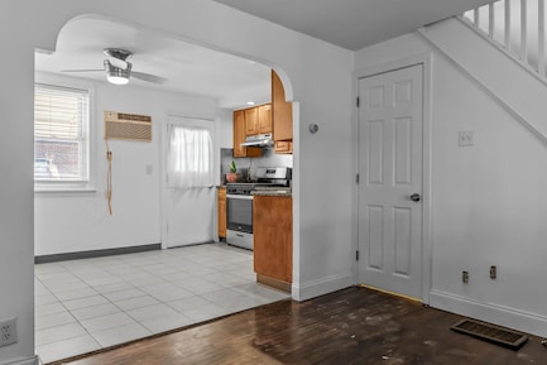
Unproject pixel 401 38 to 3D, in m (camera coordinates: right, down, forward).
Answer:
(1.22, -1.36, 3.47)

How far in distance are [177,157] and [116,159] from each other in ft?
3.03

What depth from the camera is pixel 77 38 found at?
399cm

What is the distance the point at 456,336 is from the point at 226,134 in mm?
5391

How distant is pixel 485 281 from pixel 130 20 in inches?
127

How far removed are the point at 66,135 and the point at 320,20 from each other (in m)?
4.02

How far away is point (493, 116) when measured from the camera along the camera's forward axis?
2.80 m

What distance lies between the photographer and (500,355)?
2276 mm

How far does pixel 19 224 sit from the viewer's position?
224 cm

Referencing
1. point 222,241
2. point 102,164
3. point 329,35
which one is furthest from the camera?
point 222,241

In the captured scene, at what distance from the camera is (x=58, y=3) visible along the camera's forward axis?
2.34 metres

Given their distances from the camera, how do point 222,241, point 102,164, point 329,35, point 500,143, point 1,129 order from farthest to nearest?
point 222,241 → point 102,164 → point 329,35 → point 500,143 → point 1,129

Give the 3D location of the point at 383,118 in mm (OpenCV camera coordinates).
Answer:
(1099, -636, 3631)

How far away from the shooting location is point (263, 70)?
492cm

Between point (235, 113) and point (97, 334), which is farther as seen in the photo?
point (235, 113)

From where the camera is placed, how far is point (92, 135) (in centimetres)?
565

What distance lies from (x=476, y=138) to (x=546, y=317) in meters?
1.44

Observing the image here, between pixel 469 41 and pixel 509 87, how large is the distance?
54 centimetres

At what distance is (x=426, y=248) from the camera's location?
3266mm

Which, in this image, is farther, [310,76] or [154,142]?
[154,142]

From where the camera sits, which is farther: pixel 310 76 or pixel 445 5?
pixel 310 76

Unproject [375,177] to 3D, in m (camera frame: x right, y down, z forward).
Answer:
(1.05, -0.05, 3.71)

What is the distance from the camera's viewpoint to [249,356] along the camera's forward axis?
2.43 meters
